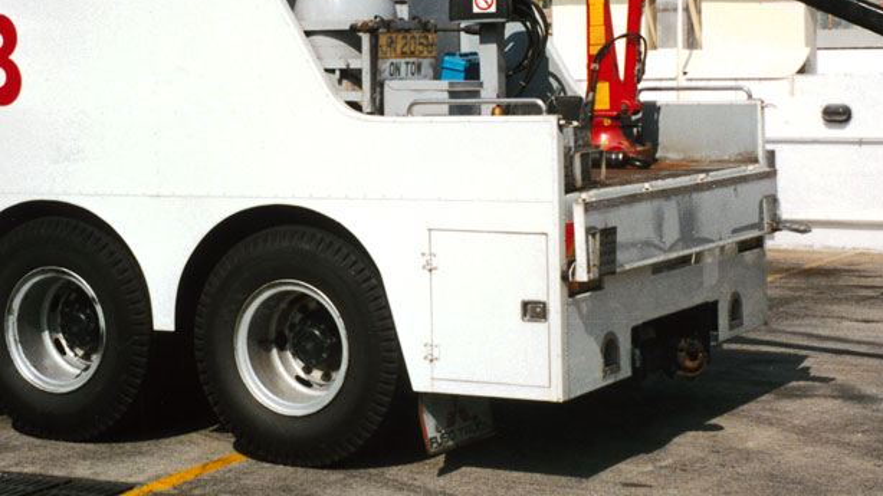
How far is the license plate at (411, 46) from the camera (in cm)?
737.1
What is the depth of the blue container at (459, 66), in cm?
821.9
